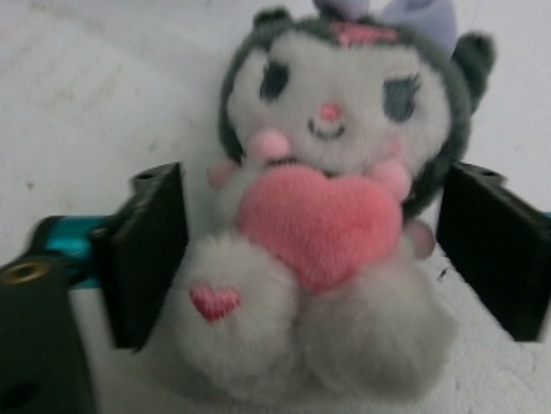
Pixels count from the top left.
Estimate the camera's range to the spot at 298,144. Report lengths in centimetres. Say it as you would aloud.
Eight centimetres
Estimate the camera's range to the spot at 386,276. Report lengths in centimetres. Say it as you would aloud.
Six centimetres
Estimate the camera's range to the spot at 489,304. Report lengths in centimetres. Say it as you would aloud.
Eight centimetres
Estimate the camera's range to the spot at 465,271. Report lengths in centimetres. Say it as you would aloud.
Nine centimetres
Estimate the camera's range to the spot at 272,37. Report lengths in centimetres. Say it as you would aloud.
Nine centimetres
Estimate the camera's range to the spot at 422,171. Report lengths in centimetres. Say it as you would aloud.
Nine centimetres
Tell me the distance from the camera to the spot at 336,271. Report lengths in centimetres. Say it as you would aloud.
Six centimetres
